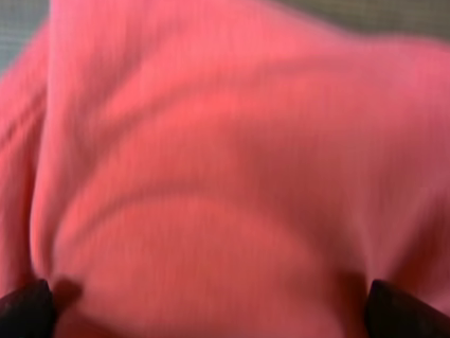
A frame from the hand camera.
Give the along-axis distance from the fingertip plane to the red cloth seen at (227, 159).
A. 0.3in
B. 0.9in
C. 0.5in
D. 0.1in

B. 0.9in

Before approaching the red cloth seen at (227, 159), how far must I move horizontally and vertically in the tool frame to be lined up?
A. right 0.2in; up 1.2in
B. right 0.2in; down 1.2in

A. right 0.2in; up 1.2in

